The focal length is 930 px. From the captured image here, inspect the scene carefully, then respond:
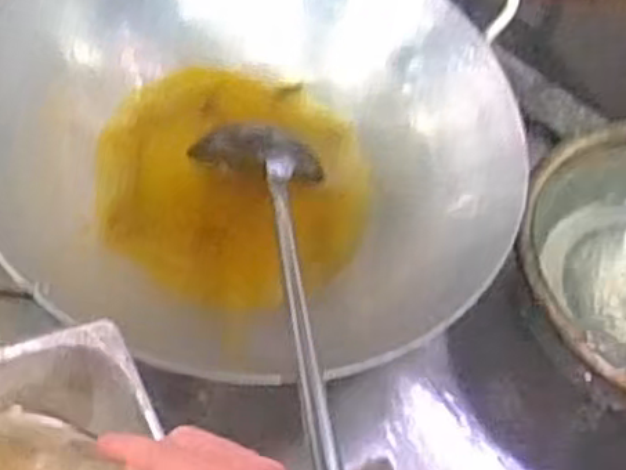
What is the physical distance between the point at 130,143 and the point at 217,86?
0.123 meters

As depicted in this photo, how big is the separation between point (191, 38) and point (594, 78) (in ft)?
1.700

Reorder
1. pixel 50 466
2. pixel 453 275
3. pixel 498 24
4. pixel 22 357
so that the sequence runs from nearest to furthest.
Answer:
pixel 22 357, pixel 50 466, pixel 453 275, pixel 498 24

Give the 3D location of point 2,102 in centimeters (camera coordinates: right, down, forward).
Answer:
(-27.3, -11.6, 78.7)

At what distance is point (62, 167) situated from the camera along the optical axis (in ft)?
2.740

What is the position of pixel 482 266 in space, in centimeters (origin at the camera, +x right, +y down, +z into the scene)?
(13.9, 2.5, 80.2)

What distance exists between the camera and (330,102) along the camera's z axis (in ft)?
3.144

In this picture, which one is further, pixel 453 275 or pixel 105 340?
pixel 453 275

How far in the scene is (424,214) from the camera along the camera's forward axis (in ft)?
2.840

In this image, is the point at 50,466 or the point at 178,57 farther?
the point at 178,57

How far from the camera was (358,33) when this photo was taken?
0.932m

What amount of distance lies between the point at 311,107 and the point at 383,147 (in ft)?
0.286

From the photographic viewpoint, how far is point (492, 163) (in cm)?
85.4

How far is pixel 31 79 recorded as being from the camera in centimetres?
82.0

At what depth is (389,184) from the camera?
2.968 feet

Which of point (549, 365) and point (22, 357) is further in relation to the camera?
point (549, 365)

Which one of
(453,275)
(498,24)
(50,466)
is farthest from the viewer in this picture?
(498,24)

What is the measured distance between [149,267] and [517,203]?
323mm

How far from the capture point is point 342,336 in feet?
2.721

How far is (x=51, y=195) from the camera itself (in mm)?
809

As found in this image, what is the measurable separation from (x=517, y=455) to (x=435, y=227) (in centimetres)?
22.6

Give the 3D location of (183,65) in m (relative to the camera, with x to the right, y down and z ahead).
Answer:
(-0.136, -0.178, 0.961)

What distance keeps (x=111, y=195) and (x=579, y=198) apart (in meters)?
0.436
